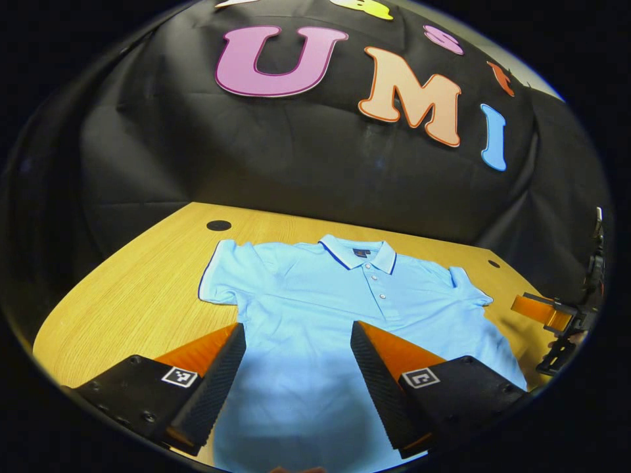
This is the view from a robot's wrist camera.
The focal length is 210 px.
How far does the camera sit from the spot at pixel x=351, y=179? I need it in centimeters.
50.0cm
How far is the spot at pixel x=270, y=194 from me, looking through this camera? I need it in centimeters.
51.2cm
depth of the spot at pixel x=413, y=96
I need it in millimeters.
380mm
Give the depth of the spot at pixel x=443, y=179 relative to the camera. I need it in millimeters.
506mm
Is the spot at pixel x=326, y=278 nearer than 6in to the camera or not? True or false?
False
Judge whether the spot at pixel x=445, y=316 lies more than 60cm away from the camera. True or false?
False
